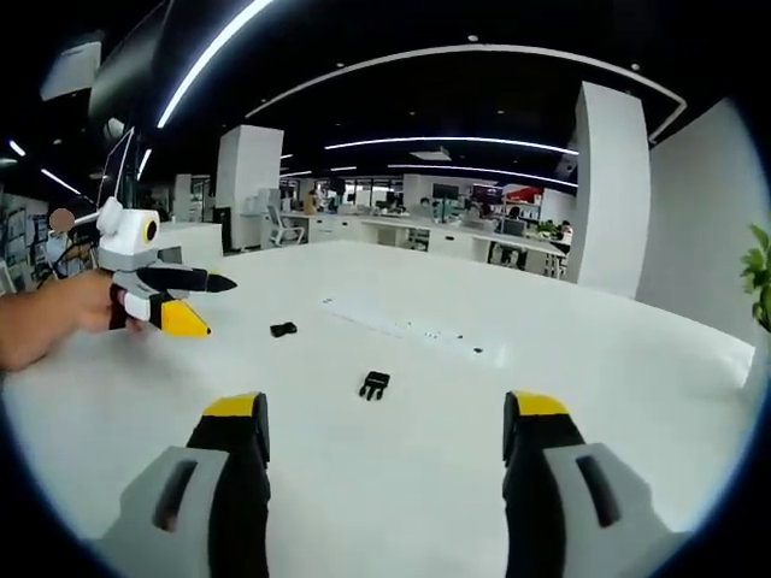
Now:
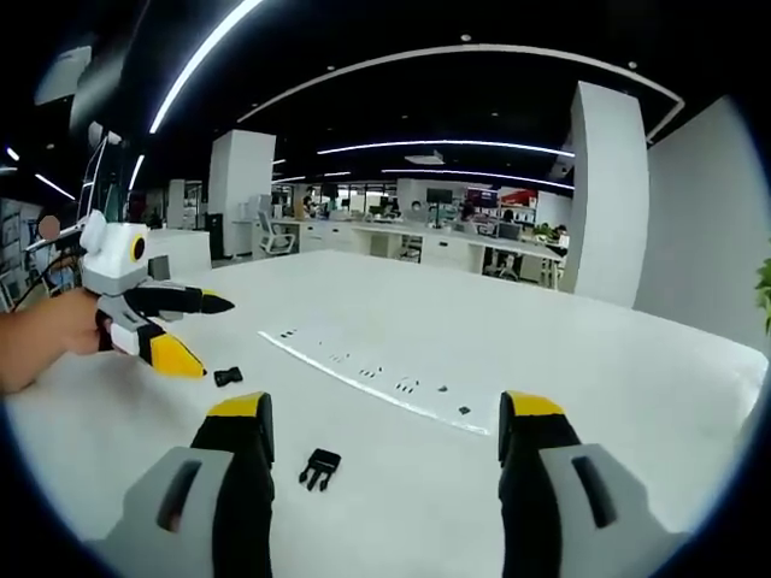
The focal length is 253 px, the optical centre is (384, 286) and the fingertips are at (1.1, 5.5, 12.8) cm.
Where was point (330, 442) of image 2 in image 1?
[378, 369]
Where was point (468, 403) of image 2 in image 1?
[479, 346]
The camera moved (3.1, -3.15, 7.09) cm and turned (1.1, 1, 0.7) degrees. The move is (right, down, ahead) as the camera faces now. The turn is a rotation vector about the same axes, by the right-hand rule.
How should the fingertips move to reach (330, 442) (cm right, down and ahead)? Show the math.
In image 1: (378, 369)
Lens distortion: too large to triangulate
Estimated depth ~ 15.6 cm
Right of the camera ~ -3.9 cm
Down from the camera ~ 11.4 cm
From the fingertips = (right, down, depth) - fingertips = (-3.9, 11.4, 15.6) - (1.1, 5.5, 12.8) = (-5.0, 5.9, 2.8) cm
Is that point where the fingertips would close? no
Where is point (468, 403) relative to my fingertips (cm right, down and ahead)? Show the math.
In image 1: (479, 346)
Lens distortion: too large to triangulate
Estimated depth ~ 20.3 cm
Right of the camera ~ 7.6 cm
Down from the camera ~ 10.7 cm
From the fingertips = (right, down, depth) - fingertips = (7.6, 10.7, 20.3) - (1.1, 5.5, 12.8) = (6.5, 5.2, 7.5) cm
Is that point where the fingertips would close? no
